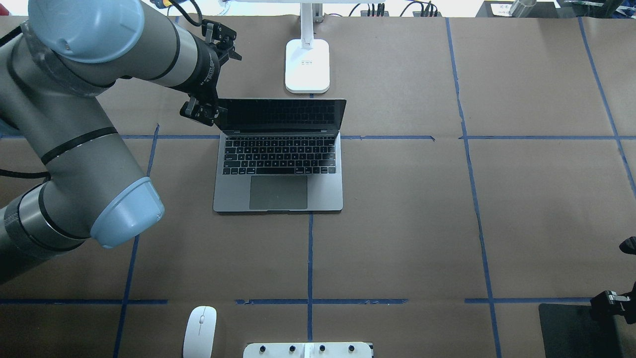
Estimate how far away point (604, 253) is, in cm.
79.9
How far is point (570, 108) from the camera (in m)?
0.934
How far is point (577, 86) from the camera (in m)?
0.963
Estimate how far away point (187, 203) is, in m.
0.830
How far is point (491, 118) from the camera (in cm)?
92.4
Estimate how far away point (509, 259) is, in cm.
79.2
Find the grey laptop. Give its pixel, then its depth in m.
(274, 154), 0.867 m
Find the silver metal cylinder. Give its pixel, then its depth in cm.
(519, 8), 107.4 cm
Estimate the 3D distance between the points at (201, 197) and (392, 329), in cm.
52.6
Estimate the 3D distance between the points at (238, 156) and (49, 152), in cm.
53.7
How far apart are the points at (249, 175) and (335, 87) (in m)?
0.340
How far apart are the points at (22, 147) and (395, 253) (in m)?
0.958
